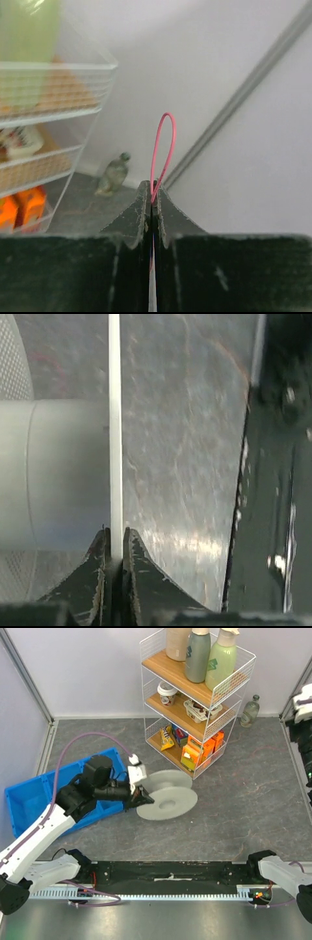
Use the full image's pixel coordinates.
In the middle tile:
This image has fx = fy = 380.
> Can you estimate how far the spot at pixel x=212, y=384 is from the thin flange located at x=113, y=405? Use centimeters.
38.3
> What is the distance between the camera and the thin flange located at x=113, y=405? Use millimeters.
113
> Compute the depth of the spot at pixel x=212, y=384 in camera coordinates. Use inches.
18.8
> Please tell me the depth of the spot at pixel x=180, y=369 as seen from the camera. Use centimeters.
47.8
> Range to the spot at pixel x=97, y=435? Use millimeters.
169
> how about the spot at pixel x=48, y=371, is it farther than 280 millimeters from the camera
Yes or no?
Yes.
